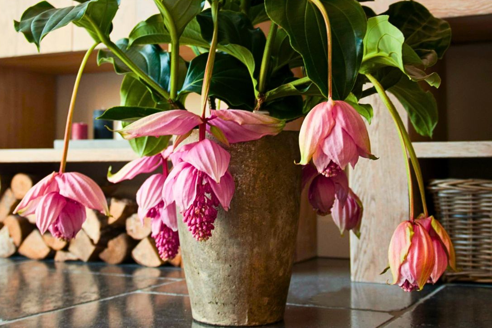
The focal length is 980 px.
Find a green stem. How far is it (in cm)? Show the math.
Pixel: (405, 146)
Opposite edges: (367, 73), (427, 216)
Apparent span = sqrt((427 - 367)^2 + (216 - 73)^2) = 155 px
True span: about 24.6 cm
Depth = focal length * true span / apparent span = 980 * 24.6 / 155 = 155.5 cm
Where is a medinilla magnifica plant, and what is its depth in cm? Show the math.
Pixel: (255, 77)
Opposite edges: (34, 5), (428, 135)
Apparent span = sqrt((428 - 34)^2 + (135 - 5)^2) = 415 px
True span: about 70.5 cm
Depth = focal length * true span / apparent span = 980 * 70.5 / 415 = 166.5 cm
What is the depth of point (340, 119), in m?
1.457
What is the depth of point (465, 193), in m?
2.218
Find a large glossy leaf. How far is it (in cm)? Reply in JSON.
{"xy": [316, 35], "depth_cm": 158.3}
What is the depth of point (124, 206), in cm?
273.8
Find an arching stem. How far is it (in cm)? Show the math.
Pixel: (72, 106)
Opposite edges: (58, 171), (96, 43)
Apparent span = sqrt((96 - 58)^2 + (171 - 43)^2) = 134 px
True span: about 22.7 cm
Depth = focal length * true span / apparent span = 980 * 22.7 / 134 = 166.0 cm
